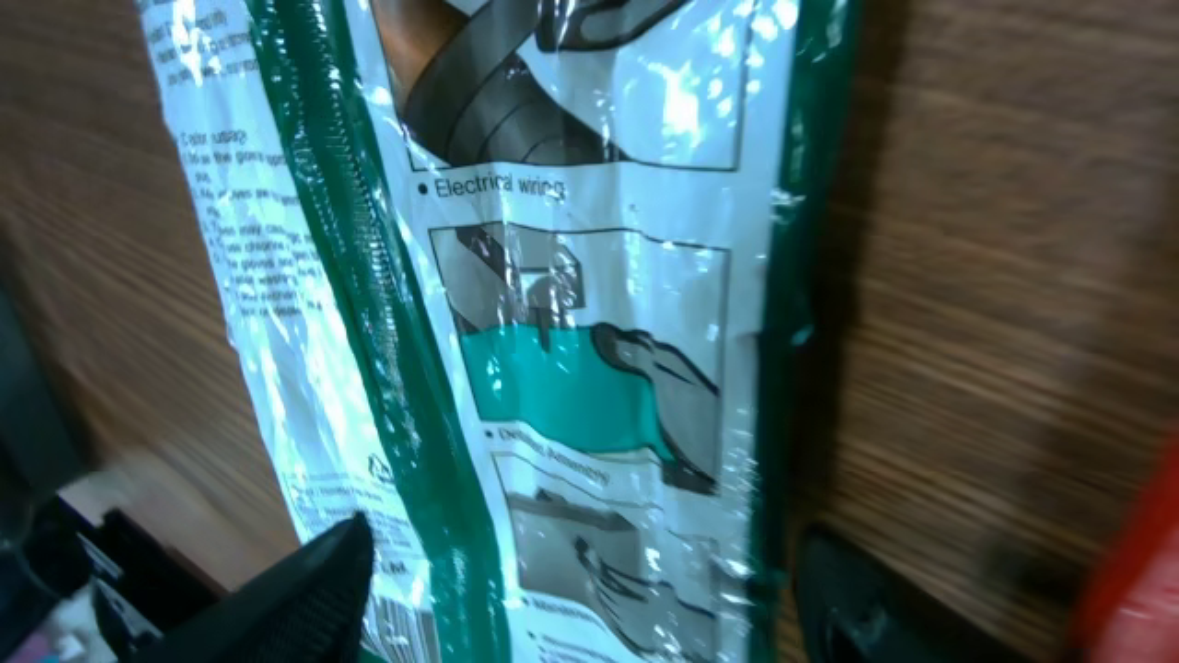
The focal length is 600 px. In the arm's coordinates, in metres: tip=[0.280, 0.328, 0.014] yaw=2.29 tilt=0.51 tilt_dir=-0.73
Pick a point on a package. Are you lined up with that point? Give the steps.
Package: pixel (509, 177)
Where the gripper would land: (608, 513)
Gap right in the image ~ -0.016 m
Gap up in the image ~ 0.055 m
Image right, in the arm's axes = (cos(yaw), sin(yaw)) = (cos(2.29), sin(2.29)) = (-0.659, 0.752)
Image up, in the arm's axes = (-sin(yaw), cos(yaw)) = (-0.752, -0.659)
Move = gap right * image right + gap up * image up = -0.016 * (-0.659, 0.752) + 0.055 * (-0.752, -0.659) = (-0.031, -0.048) m
Goal = tip + move = (0.280, 0.328) + (-0.031, -0.048) = (0.249, 0.280) m
Length of the move = sqrt((-0.031)**2 + (-0.048)**2) = 0.057 m
Lined up (within 0.02 m)? 0.057 >= 0.02, so no
